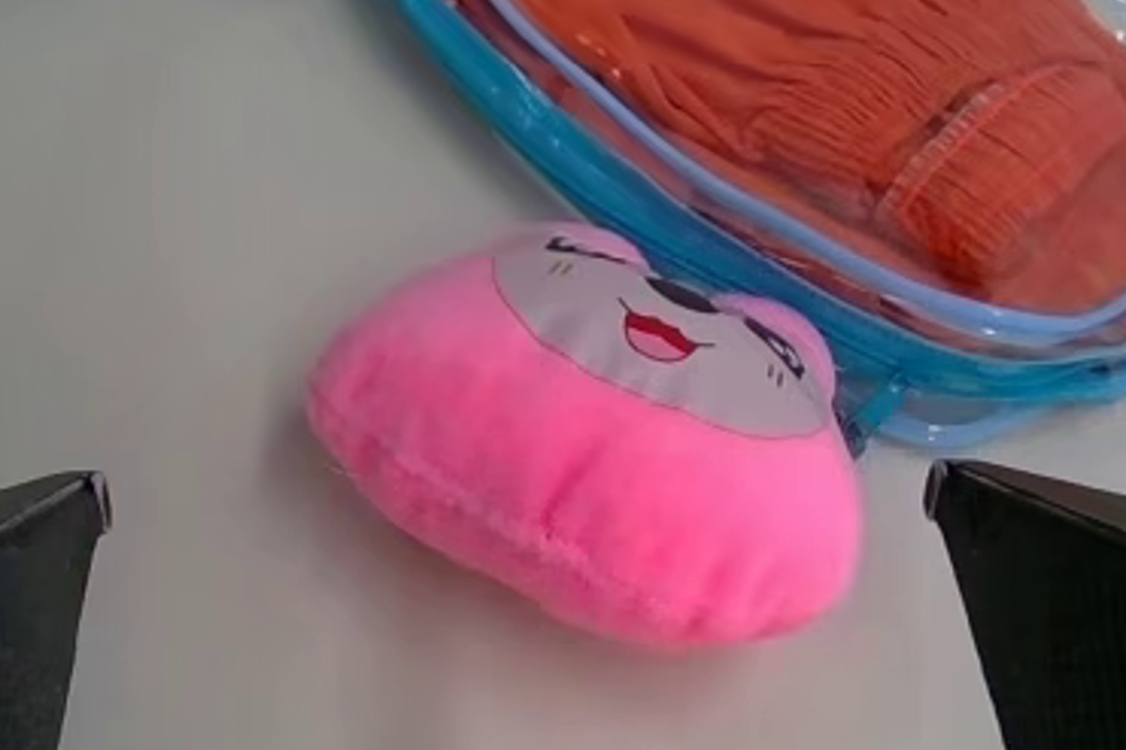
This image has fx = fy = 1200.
Q: What is the longest dimension of the small pink plush toy, in inches?
A: 3.5
Q: Is it the small pink plush toy or the orange cloth that's closer to the camera?
A: small pink plush toy
